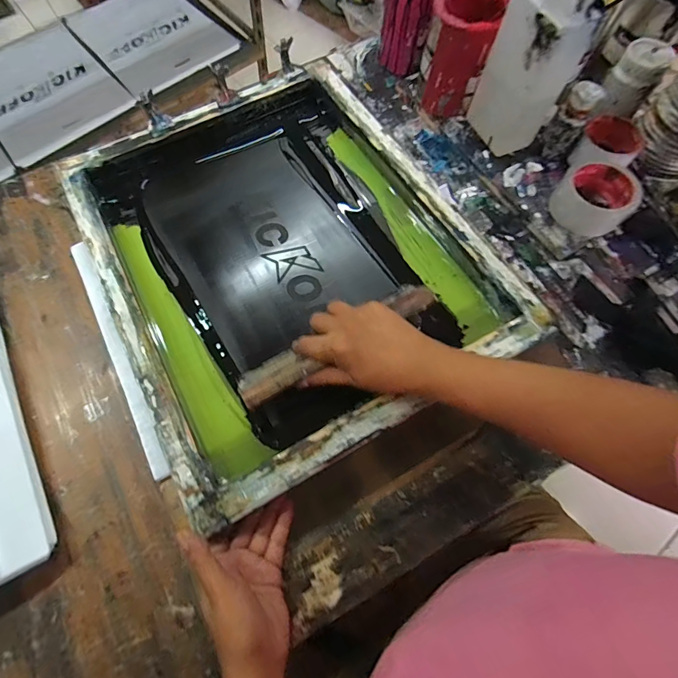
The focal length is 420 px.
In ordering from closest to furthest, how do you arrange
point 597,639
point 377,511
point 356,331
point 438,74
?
point 597,639, point 356,331, point 377,511, point 438,74

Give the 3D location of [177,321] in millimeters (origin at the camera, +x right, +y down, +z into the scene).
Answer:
(-215, -25, 536)

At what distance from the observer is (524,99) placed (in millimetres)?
541

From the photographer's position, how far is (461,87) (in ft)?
1.976

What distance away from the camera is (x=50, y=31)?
124.5 centimetres

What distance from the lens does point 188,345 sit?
52.4 cm

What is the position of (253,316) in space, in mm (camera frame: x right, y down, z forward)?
(-116, -33, 547)

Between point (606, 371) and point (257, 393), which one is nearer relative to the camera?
point (257, 393)

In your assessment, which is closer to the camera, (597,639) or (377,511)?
(597,639)

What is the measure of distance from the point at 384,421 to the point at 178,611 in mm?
284

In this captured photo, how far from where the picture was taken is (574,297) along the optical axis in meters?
0.570

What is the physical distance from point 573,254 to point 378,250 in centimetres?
26.3

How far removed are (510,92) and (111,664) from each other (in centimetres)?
80.1

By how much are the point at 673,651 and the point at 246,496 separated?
1.066 ft

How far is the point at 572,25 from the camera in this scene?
1.466ft

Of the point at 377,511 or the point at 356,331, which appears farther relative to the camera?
the point at 377,511

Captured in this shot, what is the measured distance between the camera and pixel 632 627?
241 mm

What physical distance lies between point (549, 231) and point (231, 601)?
22.73 inches

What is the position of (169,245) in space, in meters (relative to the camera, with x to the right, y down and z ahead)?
(-0.249, -0.139, 0.580)

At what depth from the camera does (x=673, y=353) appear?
540 millimetres

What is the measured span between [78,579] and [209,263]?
0.391 m

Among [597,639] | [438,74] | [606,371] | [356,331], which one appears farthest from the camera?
[438,74]

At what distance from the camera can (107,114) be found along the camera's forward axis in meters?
1.140
